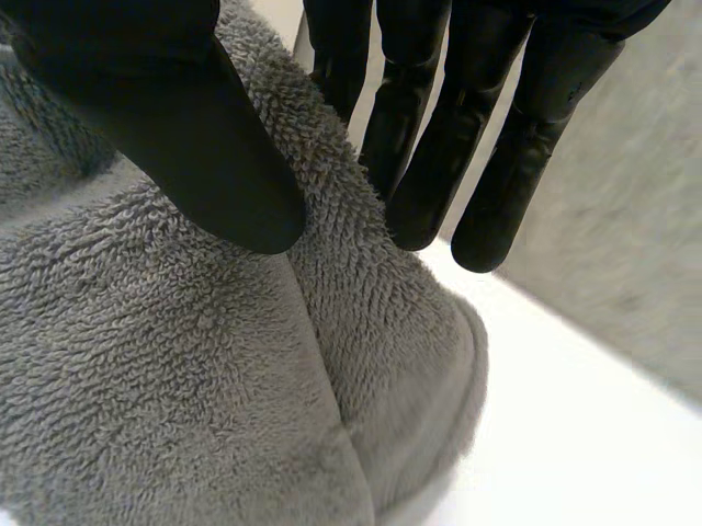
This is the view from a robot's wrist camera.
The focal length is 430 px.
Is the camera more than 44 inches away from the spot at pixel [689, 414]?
No
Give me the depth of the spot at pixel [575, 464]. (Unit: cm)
38.1
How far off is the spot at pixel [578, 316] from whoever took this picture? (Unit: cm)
63.2
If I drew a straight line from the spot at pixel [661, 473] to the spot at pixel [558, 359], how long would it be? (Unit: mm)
151
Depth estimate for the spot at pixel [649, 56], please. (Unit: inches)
21.0
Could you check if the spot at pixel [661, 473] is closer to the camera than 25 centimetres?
No
